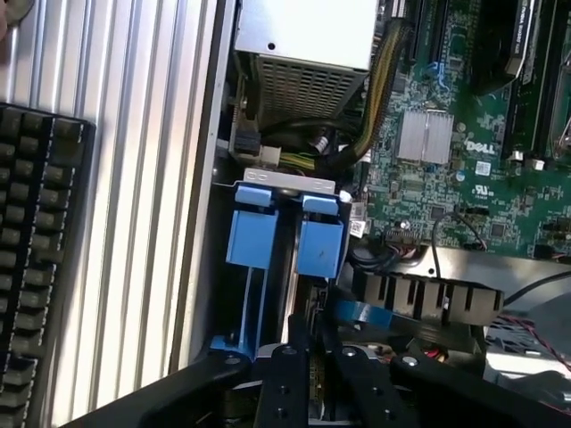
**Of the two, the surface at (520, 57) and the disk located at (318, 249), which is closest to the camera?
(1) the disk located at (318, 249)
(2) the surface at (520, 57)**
(1)

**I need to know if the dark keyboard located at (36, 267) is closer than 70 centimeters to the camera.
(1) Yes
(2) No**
(1)

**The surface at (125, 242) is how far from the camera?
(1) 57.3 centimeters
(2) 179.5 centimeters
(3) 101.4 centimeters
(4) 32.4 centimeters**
(4)

